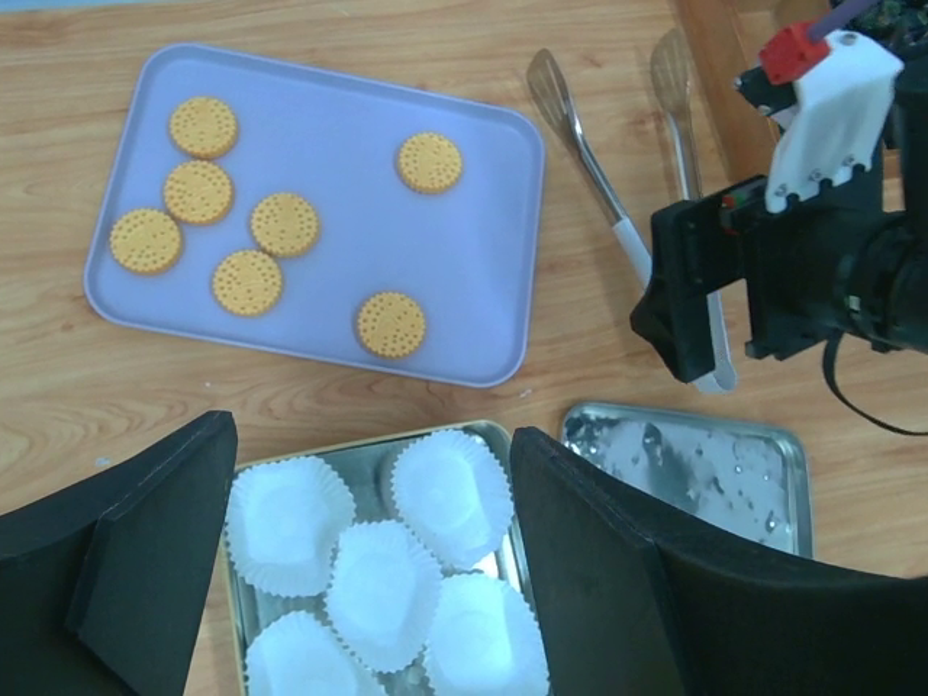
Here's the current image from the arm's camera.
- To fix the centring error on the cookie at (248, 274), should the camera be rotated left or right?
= left
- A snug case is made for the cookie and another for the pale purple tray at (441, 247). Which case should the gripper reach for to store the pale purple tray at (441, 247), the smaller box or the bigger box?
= the bigger box
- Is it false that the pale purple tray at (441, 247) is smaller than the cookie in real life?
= yes
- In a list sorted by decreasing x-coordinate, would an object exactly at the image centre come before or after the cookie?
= before
